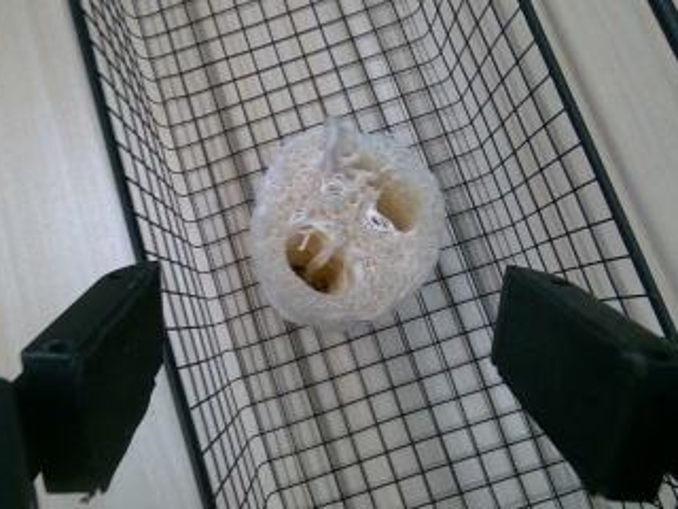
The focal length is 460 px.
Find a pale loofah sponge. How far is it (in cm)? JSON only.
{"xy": [348, 236], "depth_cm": 14.2}
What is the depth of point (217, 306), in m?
0.223
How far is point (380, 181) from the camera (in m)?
0.141
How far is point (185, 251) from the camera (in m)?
0.228
